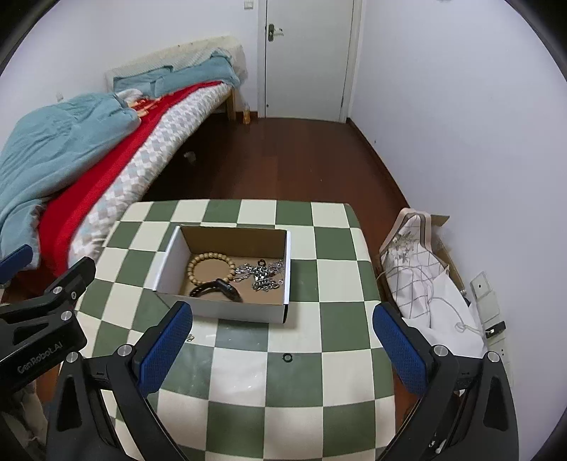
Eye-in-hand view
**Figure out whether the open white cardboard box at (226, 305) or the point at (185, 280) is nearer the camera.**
The open white cardboard box at (226, 305), I think.

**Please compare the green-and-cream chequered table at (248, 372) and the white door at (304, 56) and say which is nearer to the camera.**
The green-and-cream chequered table is closer to the camera.

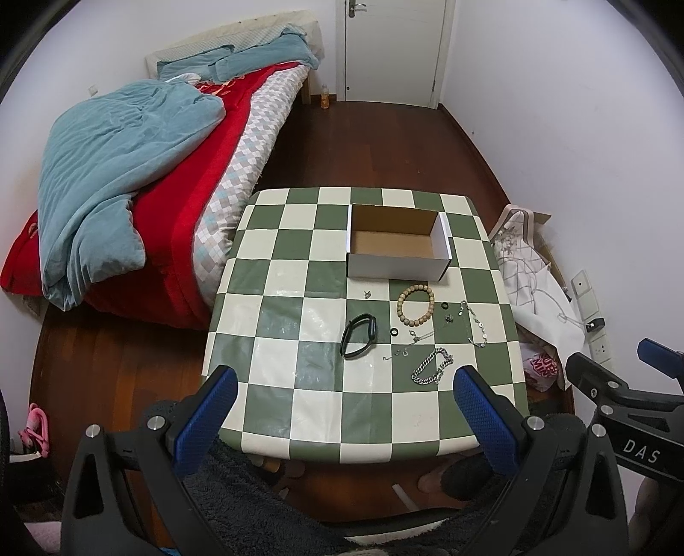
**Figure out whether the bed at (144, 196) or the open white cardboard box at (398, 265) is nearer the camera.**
The open white cardboard box, I think.

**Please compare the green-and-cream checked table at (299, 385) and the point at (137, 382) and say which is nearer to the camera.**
The green-and-cream checked table at (299, 385) is closer to the camera.

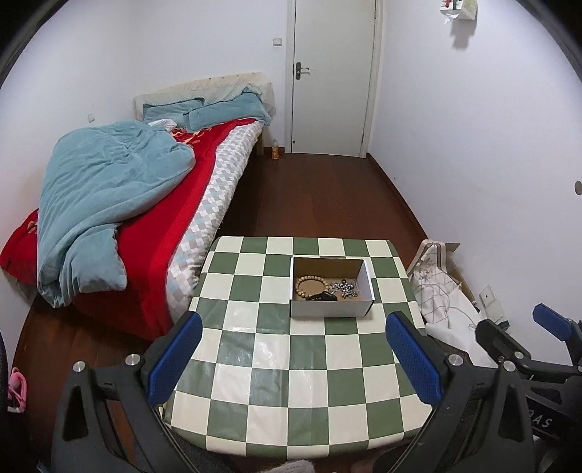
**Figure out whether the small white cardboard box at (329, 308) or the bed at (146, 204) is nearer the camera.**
The small white cardboard box, I think.

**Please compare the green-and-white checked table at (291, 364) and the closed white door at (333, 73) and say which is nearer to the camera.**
The green-and-white checked table is closer to the camera.

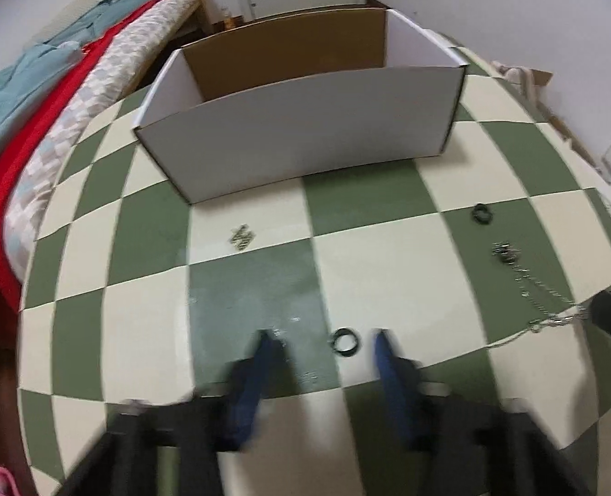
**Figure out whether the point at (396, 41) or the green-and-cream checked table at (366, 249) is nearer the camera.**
The green-and-cream checked table at (366, 249), I think.

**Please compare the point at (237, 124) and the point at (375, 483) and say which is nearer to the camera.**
The point at (375, 483) is closer to the camera.

